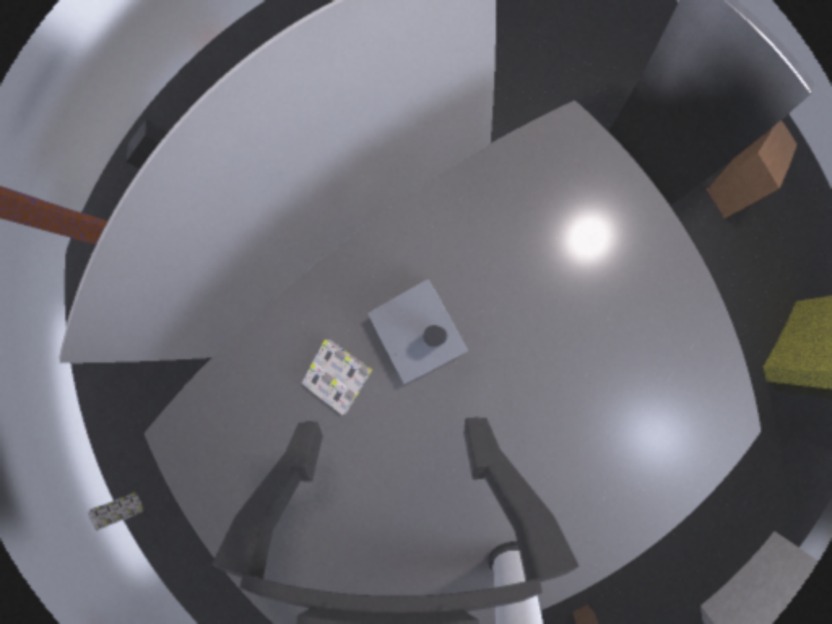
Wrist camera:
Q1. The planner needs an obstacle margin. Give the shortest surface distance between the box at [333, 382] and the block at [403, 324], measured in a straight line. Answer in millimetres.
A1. 48 mm.

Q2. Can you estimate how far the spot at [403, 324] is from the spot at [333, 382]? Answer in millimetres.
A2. 167 mm.

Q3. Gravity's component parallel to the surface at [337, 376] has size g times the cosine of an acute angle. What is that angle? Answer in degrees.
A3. 90°.

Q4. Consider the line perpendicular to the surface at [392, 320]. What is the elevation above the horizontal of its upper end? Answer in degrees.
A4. 90°.

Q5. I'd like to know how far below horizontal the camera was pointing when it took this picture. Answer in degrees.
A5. 79°.

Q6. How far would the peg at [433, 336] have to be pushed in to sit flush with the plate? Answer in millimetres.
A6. 50 mm.

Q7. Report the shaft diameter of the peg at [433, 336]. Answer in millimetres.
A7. 31 mm.

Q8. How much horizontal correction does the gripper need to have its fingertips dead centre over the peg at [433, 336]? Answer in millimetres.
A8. 46 mm.

